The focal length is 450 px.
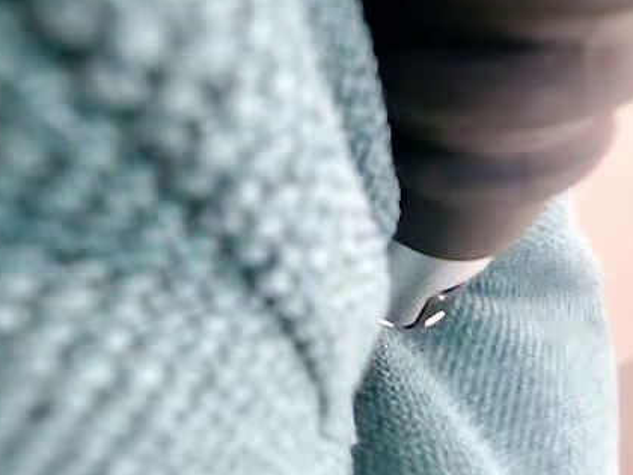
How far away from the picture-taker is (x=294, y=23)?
0.204 feet

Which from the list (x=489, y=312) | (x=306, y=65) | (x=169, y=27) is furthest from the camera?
(x=489, y=312)

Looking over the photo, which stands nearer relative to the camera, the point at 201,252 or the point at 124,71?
the point at 124,71

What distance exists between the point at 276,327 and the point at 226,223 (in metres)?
0.02

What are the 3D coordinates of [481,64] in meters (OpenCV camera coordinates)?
(0.022, -0.023, 0.064)

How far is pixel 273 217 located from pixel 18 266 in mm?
38

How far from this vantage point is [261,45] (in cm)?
6.7

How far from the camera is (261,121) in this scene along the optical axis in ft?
0.23

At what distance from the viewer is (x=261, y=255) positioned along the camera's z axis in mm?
74

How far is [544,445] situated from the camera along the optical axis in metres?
0.09

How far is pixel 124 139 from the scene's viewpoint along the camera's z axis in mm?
61

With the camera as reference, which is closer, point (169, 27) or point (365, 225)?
point (169, 27)

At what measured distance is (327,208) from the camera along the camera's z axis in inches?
2.56

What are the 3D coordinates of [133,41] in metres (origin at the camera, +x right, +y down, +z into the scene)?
(-0.020, -0.022, 0.049)

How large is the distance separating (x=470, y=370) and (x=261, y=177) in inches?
1.98

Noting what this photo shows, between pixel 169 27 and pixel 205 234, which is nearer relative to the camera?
pixel 169 27

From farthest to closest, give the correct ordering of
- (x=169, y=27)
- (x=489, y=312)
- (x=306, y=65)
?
(x=489, y=312) > (x=306, y=65) > (x=169, y=27)

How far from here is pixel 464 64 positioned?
0.06 m

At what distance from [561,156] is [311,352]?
50 millimetres

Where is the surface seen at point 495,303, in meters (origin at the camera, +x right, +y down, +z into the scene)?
(0.036, 0.013, 0.098)

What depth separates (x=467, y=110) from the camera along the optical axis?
0.223ft

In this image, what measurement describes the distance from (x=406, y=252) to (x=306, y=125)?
1.05 inches
